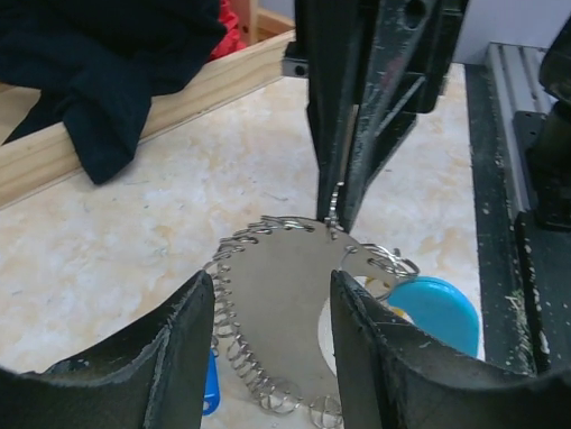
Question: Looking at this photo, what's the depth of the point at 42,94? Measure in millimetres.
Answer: 528 mm, roughly.

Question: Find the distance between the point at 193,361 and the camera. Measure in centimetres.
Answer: About 11.1 cm from the camera.

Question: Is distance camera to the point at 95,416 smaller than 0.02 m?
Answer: No.

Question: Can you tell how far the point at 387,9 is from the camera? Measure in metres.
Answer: 0.149 m from the camera.

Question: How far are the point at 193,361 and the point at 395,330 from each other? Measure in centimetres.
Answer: roughly 5.2 cm

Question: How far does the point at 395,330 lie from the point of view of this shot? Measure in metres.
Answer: Maybe 0.093 m.

